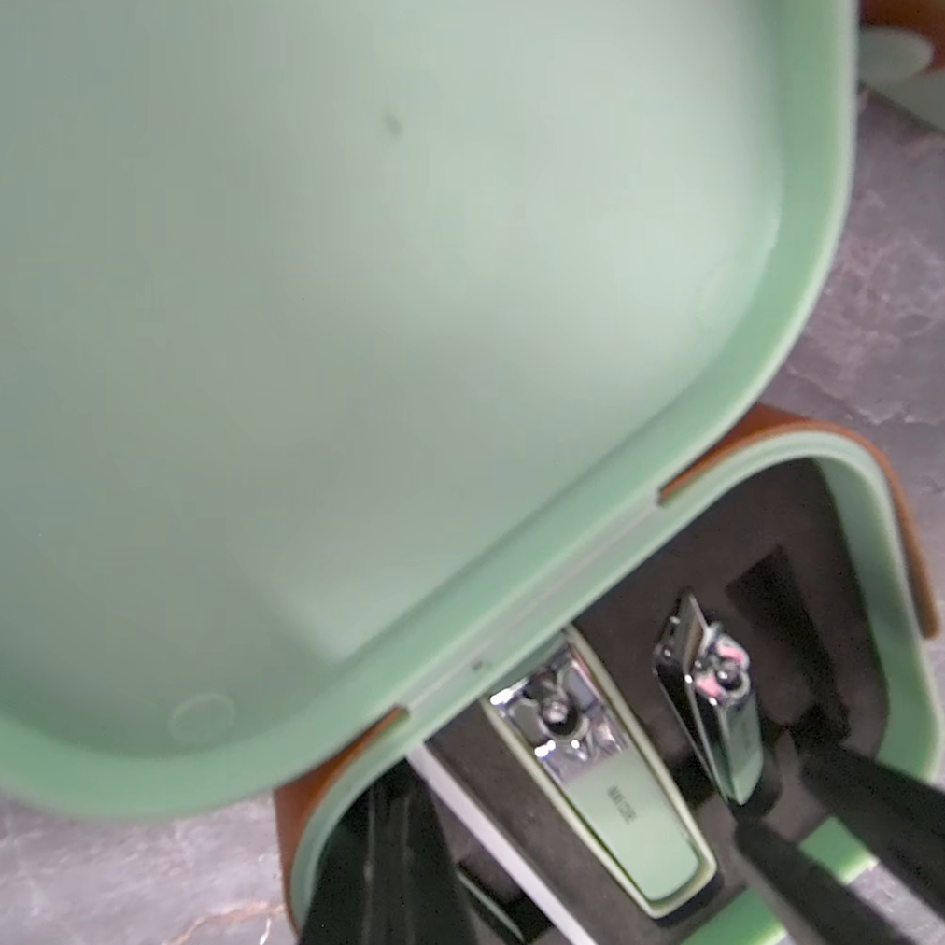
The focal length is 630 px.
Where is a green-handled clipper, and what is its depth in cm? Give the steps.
Location: (571, 730)
Edges: (564, 813), (651, 745)
Size in the image = √((651 − 564)² + (813 − 745)²) = 110 px
True size ≈ 1.9 cm
Distance = focal length × true size ÷ size in the image = 630 × 1.9 ÷ 110 = 10.9 cm
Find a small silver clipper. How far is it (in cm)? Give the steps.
Location: (702, 660)
Edges: (680, 715), (751, 679)
Size in the image = √((751 − 680)² + (715 − 679)²) = 80 px
True size ≈ 1.4 cm
Distance = focal length × true size ÷ size in the image = 630 × 1.4 ÷ 80 = 11.0 cm
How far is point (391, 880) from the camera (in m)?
0.074
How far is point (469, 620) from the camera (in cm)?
8.6
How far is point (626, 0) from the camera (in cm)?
6.0
